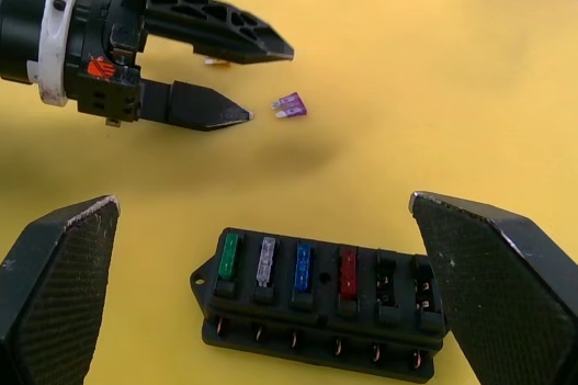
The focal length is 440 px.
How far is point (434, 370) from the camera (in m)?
0.170
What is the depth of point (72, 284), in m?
0.075
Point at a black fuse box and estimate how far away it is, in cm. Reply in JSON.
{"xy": [319, 298], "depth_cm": 17.3}
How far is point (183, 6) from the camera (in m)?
0.210
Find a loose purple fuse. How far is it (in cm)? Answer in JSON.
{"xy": [290, 105], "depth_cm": 27.4}
